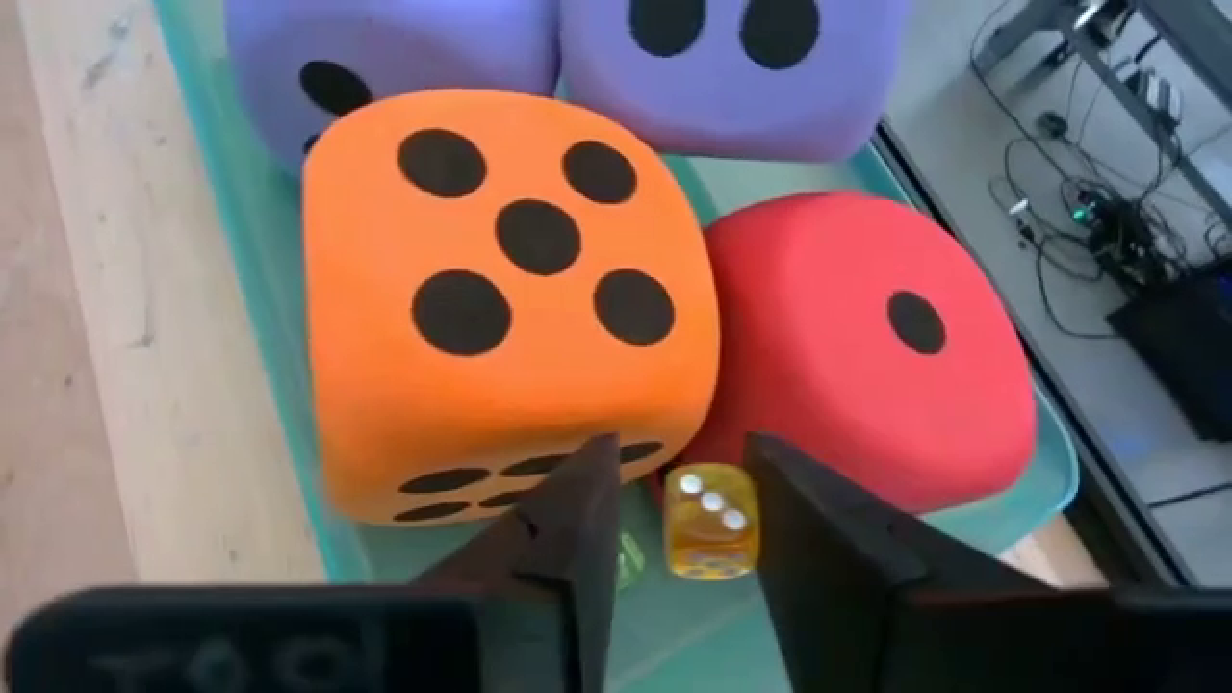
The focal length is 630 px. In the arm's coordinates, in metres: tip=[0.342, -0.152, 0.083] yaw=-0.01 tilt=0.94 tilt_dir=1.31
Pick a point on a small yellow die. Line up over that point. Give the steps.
Small yellow die: at (707, 522)
Where the gripper would land: (679, 455)
Offset right in the image ≈ 0.002 m
Offset up in the image ≈ -0.013 m
Image right, in the arm's axes = (cos(yaw), sin(yaw)) = (cos(-0.01), sin(-0.01)) = (1.000, -0.010)
Image up, in the arm's axes = (-sin(yaw), cos(yaw)) = (0.010, 1.000)
Move = offset right × image right + offset up × image up = 0.002 × (1.000, -0.010) + (-0.013) × (0.010, 1.000) = (0.002, -0.013) m
Goal = tip + move = (0.342, -0.152) + (0.002, -0.013) = (0.344, -0.165) m
Distance to move = √(0.002² + (-0.013)²) = 0.013 m
Lined up already (within 0.02 m)? 0.013 < 0.02, so yes
